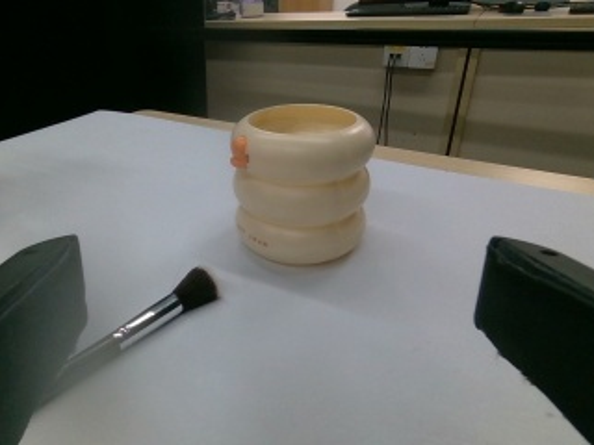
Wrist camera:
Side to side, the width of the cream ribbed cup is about 9.4 cm.
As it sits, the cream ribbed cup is 9.7 cm tall.
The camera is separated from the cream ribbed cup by 25.9 cm.
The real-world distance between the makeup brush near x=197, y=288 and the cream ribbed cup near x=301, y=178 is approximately 9.8 cm.
